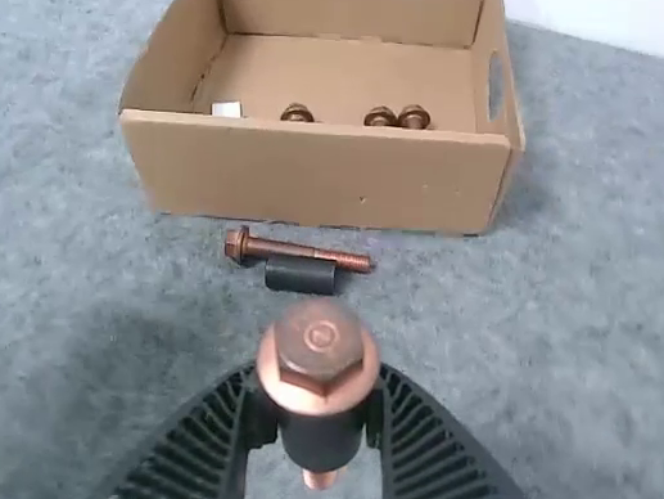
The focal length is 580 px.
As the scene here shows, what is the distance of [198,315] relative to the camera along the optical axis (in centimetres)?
28.8

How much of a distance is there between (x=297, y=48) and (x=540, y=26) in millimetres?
190

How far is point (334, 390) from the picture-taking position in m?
0.109

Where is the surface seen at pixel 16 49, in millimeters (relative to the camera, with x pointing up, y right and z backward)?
(144, -227, -432)

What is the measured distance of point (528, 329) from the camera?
0.918 feet

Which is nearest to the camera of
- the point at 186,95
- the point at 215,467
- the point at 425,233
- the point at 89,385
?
the point at 215,467

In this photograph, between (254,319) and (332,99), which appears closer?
(254,319)

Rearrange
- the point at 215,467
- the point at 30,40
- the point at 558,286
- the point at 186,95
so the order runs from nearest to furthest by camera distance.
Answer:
the point at 215,467
the point at 558,286
the point at 186,95
the point at 30,40

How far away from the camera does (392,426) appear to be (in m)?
0.106

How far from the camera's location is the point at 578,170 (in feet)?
1.147

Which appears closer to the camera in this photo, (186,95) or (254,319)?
(254,319)

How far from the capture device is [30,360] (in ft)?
0.900

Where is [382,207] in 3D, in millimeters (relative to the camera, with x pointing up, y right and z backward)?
(22, 26, -306)

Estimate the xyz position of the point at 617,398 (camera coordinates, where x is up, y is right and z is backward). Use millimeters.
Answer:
(-67, 129, -257)

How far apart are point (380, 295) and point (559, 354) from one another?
0.296 feet

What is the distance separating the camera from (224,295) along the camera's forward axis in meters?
0.295

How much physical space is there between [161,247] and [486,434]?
190mm

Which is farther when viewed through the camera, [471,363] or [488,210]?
[488,210]

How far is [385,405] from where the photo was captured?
0.360 ft

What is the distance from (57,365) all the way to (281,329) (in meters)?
0.204

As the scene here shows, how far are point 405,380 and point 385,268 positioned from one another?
191 mm

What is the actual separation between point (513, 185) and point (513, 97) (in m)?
0.064

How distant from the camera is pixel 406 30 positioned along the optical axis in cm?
42.1
